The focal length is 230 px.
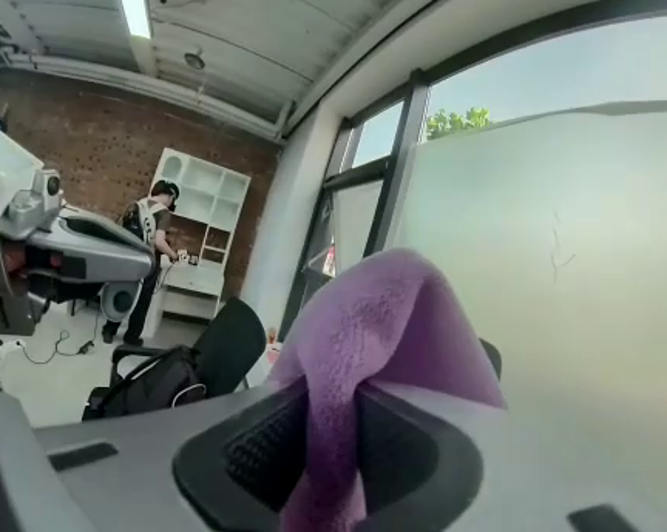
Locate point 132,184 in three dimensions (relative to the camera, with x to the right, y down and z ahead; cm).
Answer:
(-232.1, -93.5, 208.7)

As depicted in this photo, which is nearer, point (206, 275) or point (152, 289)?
point (152, 289)

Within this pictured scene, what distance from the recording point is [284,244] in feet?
6.436

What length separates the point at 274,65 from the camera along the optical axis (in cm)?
175.9

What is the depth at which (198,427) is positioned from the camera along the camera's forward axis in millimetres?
57

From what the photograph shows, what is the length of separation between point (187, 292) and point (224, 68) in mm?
2555

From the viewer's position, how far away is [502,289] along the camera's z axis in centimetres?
71.6

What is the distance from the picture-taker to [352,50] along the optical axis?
124.5cm

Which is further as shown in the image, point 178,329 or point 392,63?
point 178,329

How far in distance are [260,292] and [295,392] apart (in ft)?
6.775

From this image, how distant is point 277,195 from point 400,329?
2.472m

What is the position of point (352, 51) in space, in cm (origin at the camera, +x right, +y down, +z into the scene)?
(13.8, -148.5, 125.9)

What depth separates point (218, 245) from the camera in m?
2.542

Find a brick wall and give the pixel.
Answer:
(128, 138)

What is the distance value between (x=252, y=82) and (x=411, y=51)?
1.837 meters

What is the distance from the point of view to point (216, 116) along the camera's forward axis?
91.14 inches

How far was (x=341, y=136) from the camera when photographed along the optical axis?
1988 millimetres
